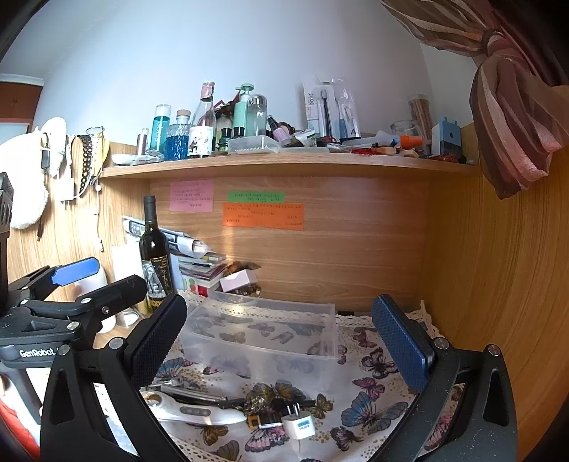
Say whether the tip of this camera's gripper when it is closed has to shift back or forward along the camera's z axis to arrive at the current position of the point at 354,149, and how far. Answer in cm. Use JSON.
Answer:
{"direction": "forward", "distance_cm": 15.0}

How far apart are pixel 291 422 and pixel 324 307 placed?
0.249 m

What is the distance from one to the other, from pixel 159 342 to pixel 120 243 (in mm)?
545

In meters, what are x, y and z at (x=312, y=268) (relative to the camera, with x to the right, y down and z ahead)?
(0.082, 0.079, 0.532)

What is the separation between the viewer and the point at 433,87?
0.382 metres

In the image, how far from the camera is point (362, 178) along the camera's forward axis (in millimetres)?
469

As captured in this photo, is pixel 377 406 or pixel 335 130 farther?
pixel 335 130

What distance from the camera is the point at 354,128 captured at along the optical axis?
16.57 inches

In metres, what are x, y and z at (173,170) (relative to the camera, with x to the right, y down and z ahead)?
(-0.181, -0.113, 0.334)

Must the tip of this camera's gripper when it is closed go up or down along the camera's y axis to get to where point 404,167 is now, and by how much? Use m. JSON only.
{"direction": "up", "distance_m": 0.131}

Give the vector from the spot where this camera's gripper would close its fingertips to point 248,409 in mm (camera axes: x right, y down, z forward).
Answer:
(-42, 194, 92)

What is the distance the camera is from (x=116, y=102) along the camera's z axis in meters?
0.574

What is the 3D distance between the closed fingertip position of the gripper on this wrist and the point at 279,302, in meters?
0.310

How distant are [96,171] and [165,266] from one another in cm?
27.1

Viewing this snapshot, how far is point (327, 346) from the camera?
0.380 m

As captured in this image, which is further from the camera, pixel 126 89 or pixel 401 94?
pixel 126 89

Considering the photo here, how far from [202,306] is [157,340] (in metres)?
0.436

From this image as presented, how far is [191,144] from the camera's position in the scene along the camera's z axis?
13.55 inches

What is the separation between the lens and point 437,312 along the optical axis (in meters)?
0.346

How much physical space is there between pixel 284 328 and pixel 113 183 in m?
0.547

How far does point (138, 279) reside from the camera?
12.2 cm

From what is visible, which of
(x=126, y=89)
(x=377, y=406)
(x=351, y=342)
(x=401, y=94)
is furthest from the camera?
(x=126, y=89)

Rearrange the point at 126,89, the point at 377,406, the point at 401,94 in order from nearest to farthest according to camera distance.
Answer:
the point at 377,406 < the point at 401,94 < the point at 126,89

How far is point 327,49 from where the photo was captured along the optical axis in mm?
432

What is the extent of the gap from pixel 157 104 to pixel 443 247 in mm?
887

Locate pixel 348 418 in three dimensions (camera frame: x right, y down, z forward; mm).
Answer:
(94, 248, 209)
